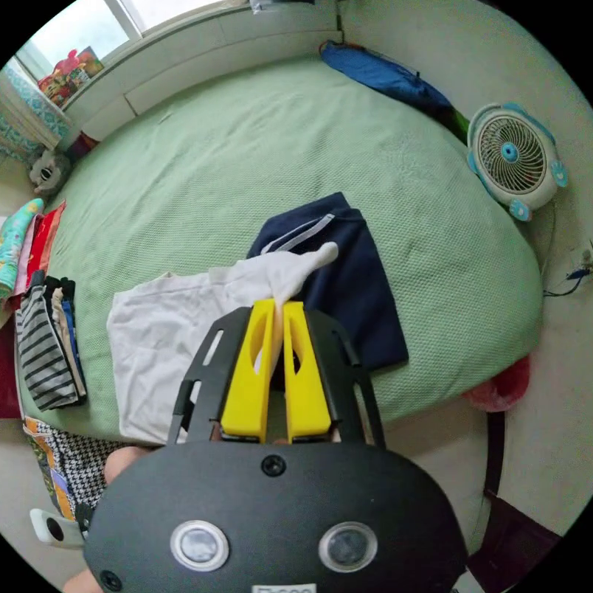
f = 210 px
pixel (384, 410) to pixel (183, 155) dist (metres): 0.85
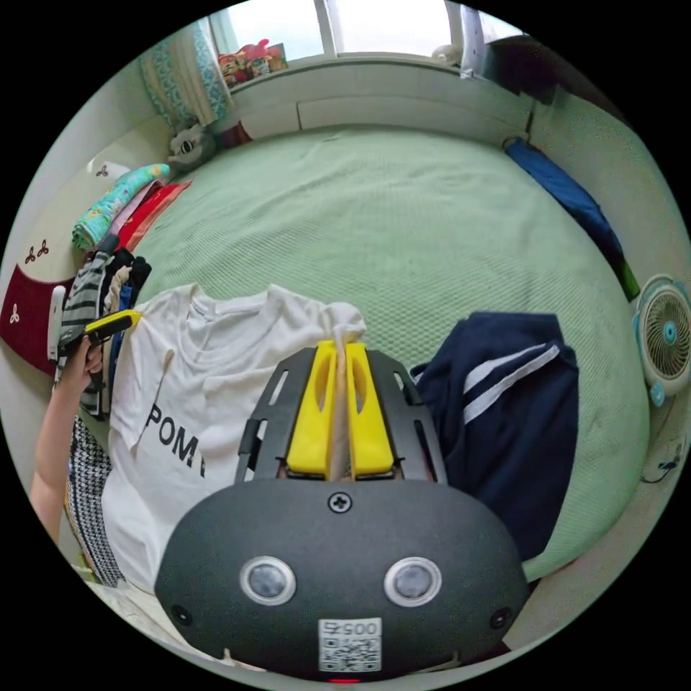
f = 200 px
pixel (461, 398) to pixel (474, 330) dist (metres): 0.07
